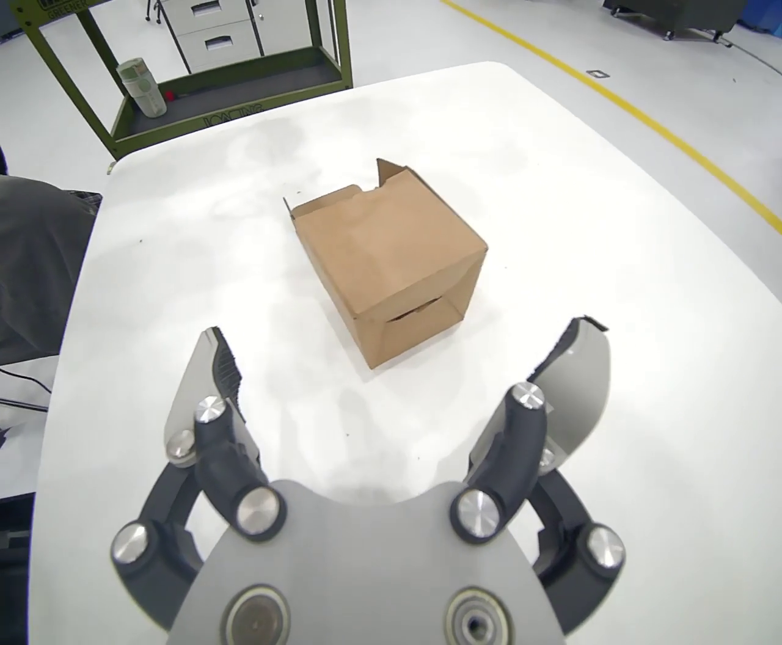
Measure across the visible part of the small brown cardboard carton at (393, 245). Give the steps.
True size ≈ 10.7 cm
Edge pixels: (363, 191), (441, 330)
Apparent size = √((441 - 363)² + (330 - 191)²) = 159 px
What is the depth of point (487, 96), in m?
0.384
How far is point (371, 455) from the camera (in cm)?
18.4
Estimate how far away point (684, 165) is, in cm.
126.2
